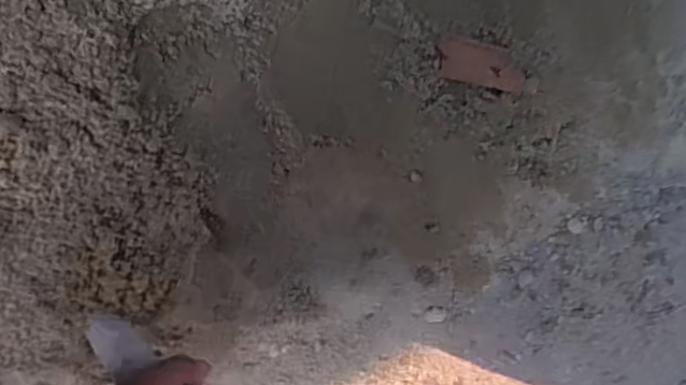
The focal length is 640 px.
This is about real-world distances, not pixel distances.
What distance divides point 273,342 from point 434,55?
0.314m

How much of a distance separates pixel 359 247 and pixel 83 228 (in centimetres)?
25.4

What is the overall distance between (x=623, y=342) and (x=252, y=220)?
0.412m

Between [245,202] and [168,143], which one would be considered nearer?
[168,143]

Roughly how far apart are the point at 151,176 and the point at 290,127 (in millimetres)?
129

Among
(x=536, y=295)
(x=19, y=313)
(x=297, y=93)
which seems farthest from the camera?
(x=536, y=295)

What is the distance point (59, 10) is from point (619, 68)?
50.4cm

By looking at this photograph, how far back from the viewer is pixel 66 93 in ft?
1.608

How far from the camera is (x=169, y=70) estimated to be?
55.3 centimetres

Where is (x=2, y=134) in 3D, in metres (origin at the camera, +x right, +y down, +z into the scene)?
(-0.261, -0.044, 0.492)

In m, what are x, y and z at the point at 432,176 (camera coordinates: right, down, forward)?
(0.087, -0.015, 0.623)

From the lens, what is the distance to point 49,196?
20.38 inches

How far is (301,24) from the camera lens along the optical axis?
22.45 inches

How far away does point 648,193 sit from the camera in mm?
658

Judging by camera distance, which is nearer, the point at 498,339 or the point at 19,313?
the point at 19,313

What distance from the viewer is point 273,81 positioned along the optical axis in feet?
1.894

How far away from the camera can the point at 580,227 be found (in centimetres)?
65.5

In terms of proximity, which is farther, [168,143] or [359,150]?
[359,150]

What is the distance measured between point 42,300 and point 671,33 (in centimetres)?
62.7

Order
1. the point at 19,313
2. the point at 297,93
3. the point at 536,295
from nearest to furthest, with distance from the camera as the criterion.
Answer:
1. the point at 19,313
2. the point at 297,93
3. the point at 536,295

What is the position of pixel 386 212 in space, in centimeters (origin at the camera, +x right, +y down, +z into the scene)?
(4.2, 1.9, 62.6)

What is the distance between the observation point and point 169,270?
0.532m

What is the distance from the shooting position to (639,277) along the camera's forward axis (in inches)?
26.44
